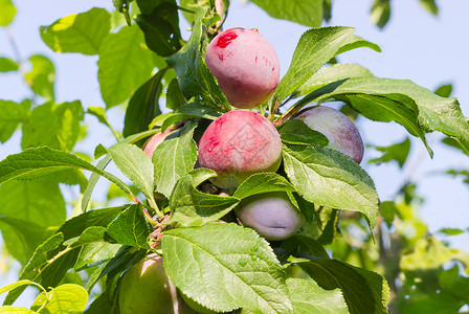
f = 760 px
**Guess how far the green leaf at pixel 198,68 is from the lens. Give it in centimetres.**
40.4

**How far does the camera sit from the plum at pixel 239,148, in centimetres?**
37.4

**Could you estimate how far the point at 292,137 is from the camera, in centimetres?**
39.6

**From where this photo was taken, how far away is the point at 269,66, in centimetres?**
40.4

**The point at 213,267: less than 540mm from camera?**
Yes

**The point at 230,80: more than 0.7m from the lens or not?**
No

